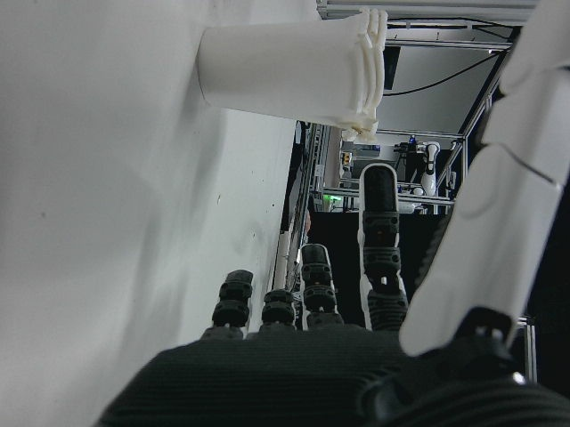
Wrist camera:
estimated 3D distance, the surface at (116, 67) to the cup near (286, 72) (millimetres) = 102
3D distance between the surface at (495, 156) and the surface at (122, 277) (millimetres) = 163
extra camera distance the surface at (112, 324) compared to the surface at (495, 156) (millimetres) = 107
